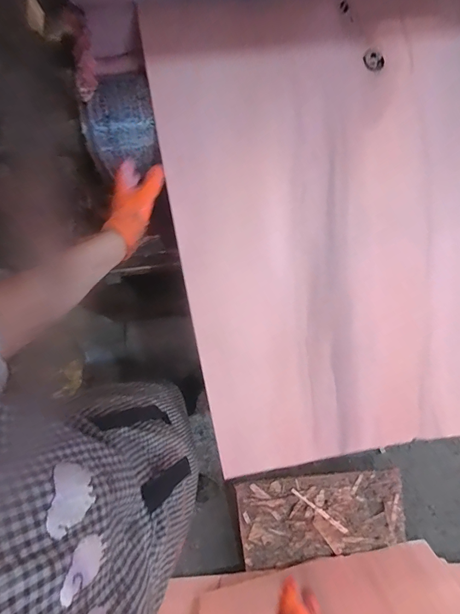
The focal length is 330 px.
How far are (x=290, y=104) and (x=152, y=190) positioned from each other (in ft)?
1.19

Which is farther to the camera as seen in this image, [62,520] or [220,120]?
[220,120]

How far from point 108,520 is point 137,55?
83.1 centimetres

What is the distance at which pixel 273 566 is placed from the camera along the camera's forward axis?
45.81 inches

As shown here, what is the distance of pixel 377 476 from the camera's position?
115.0 centimetres

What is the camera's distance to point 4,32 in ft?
2.42

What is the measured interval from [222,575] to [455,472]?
986mm

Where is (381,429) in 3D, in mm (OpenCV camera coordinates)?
(359, 288, 759)

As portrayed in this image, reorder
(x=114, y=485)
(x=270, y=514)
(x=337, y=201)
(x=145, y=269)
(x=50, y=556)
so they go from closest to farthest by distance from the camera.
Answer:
(x=50, y=556), (x=114, y=485), (x=337, y=201), (x=145, y=269), (x=270, y=514)

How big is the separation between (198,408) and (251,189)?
97.9 cm

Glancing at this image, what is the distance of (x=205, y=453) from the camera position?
4.401ft

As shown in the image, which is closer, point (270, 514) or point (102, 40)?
point (102, 40)

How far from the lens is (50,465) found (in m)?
0.27

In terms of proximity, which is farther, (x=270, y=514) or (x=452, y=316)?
(x=270, y=514)

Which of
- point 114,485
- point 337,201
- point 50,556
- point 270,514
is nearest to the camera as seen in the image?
point 50,556

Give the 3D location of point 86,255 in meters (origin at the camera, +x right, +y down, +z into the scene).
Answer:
(-0.212, -0.077, 0.504)

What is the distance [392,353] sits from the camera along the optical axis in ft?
2.48

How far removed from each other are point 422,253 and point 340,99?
14.69 inches

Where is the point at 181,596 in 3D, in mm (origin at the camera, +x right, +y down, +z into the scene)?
(-169, 1033, 1182)

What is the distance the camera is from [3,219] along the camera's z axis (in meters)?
0.68

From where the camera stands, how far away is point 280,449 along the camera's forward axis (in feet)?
2.61

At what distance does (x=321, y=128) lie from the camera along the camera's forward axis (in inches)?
27.01

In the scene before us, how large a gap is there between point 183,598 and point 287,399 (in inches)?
36.83
